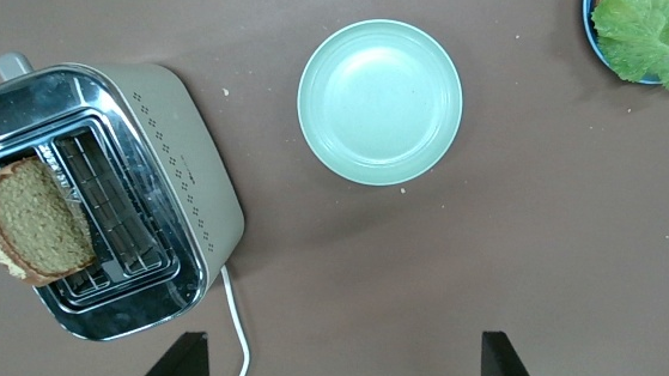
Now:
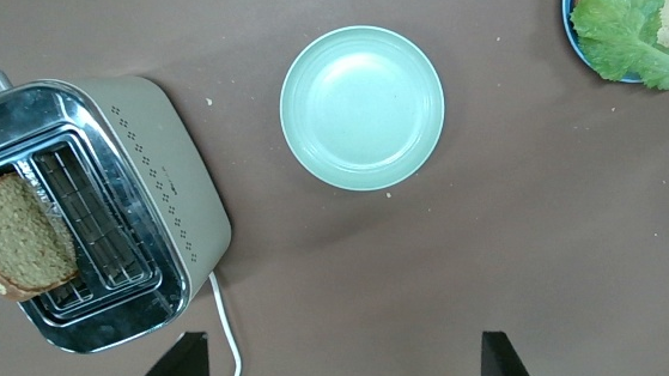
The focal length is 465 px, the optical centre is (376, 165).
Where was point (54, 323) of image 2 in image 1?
[70, 310]
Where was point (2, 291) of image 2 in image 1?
[22, 275]
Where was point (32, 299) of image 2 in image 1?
[49, 285]
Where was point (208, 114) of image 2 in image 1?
[225, 104]
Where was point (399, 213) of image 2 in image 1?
[412, 209]
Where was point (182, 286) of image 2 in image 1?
[199, 276]
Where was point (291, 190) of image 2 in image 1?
[305, 184]
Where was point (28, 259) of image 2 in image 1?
[47, 244]
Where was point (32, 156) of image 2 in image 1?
[54, 140]
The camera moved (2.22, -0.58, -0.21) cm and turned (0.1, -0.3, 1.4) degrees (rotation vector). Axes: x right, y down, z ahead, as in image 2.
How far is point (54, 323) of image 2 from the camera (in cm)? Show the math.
Same point in image 1: (70, 310)
Lens distortion: small
With the camera's turn undone = (70, 310) rotated by (-0.1, 0.3, -1.4) degrees = (77, 318)
Parallax in x = 77 - 54 = 23 px
Pixels from centre = 77 - 376 = -299 px
Depth = (focal length * move right - pixels from centre * move ahead) / parallax = (465 * 2.22 - (-299) * (-0.21)) / 23 = (1032.3 - 62.79) / 23 = 969.51 / 23 = 42.2 cm
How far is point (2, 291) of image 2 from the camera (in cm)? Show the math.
Same point in image 1: (22, 275)
Lens distortion: small
With the camera's turn undone = (22, 275) rotated by (-0.1, 0.3, -1.4) degrees = (28, 284)
Parallax in x = 28 - 2 = 26 px
Pixels from centre = 28 - 376 = -348 px
Depth = (focal length * move right - pixels from centre * move ahead) / parallax = (465 * 2.22 - (-348) * (-0.21)) / 26 = (1032.3 - 73.08) / 26 = 959.22 / 26 = 36.9 cm
